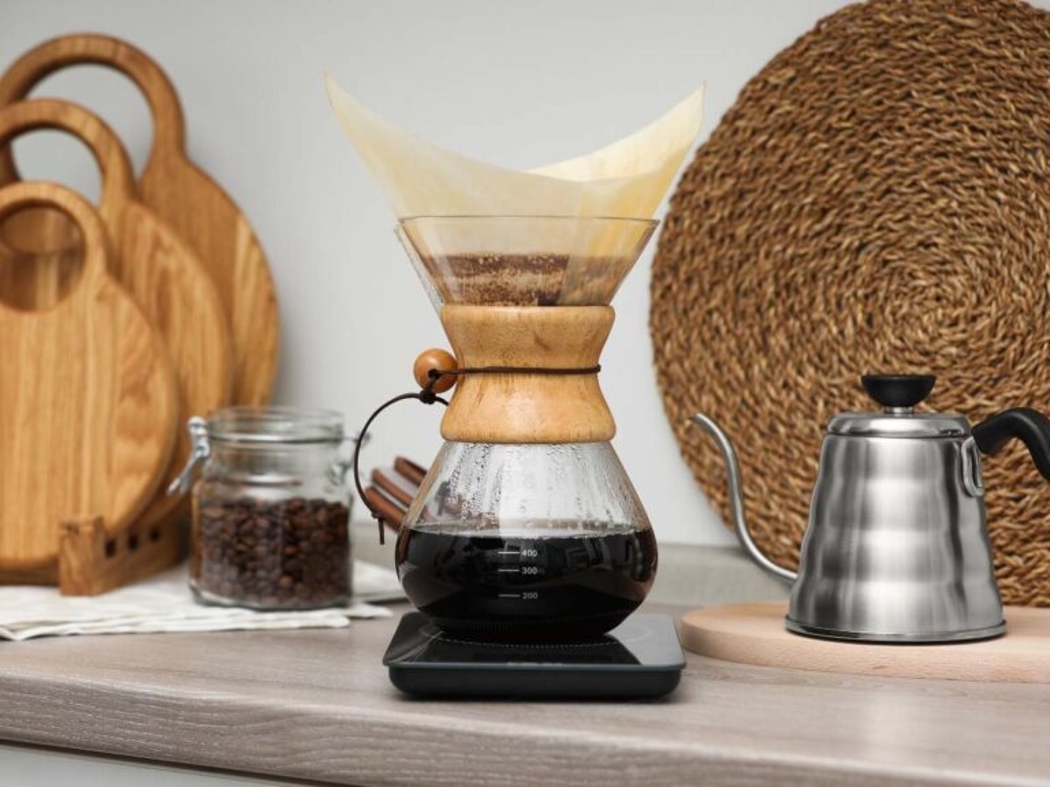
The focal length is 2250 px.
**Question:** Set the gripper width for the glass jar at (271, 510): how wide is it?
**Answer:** It measures about 9.2 cm.

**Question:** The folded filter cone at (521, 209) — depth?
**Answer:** Approximately 109.4 cm.

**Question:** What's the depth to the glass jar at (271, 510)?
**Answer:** Maybe 131.8 cm.

